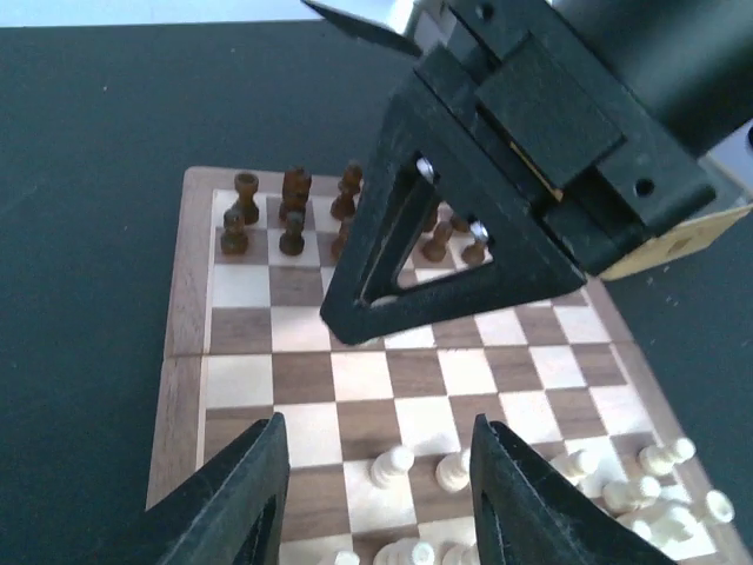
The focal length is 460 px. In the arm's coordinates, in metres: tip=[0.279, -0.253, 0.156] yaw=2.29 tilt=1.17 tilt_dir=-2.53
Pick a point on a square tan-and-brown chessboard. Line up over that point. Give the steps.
Square tan-and-brown chessboard: at (555, 367)
Spot straight below the gripper: (301, 557)
Error right in the image ≈ 0.139 m
Error up in the image ≈ 0.107 m
Image right, in the arm's axes = (cos(yaw), sin(yaw)) = (cos(2.29), sin(2.29)) = (-0.659, 0.752)
Image up, in the arm's axes = (-sin(yaw), cos(yaw)) = (-0.752, -0.659)
Move = error right * image right + error up * image up = 0.139 * (-0.659, 0.752) + 0.107 * (-0.752, -0.659) = (-0.172, 0.034) m
Target = tip + move = (0.279, -0.253) + (-0.172, 0.034) = (0.107, -0.219) m
Distance to move = sqrt((-0.172)^2 + 0.034^2) = 0.175 m
Lined up before moving (within 0.02 m)? 0.175 >= 0.02, so no
